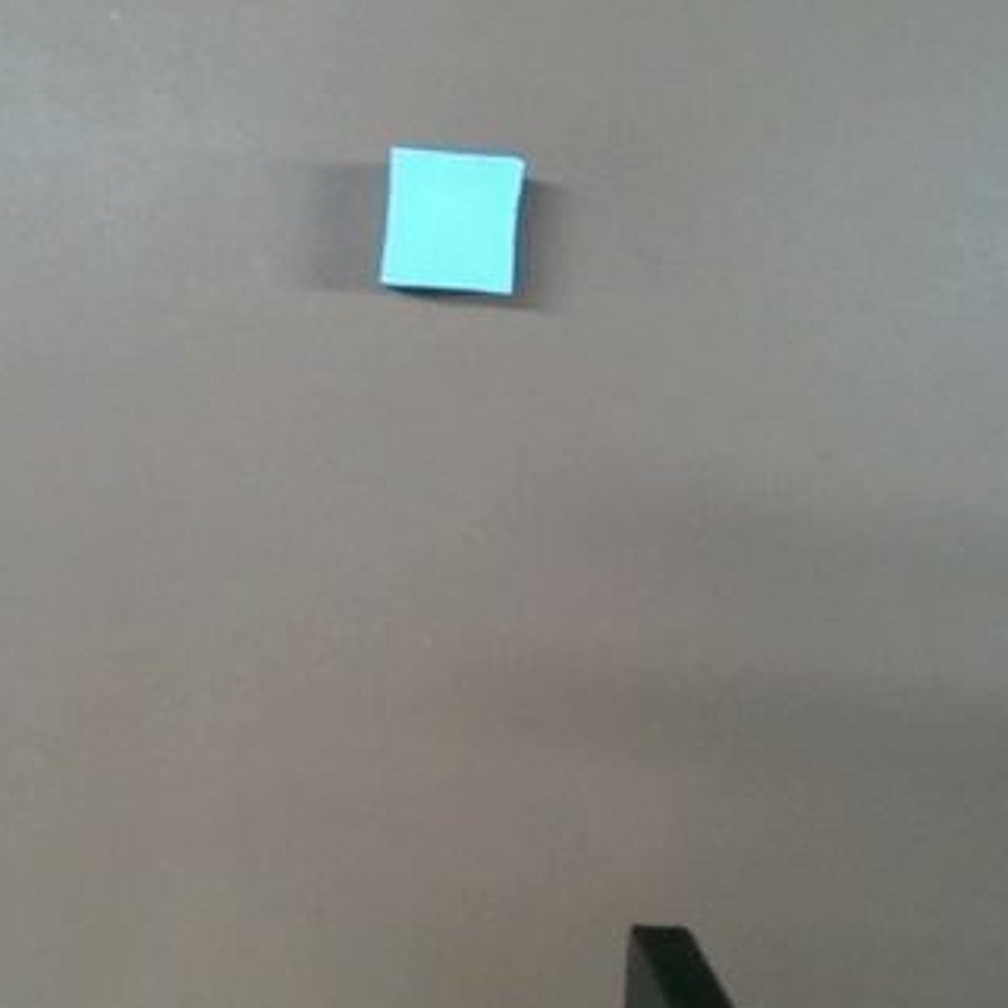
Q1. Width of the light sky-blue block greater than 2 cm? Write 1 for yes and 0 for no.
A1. 1

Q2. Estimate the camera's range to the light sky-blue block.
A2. 54.2 cm

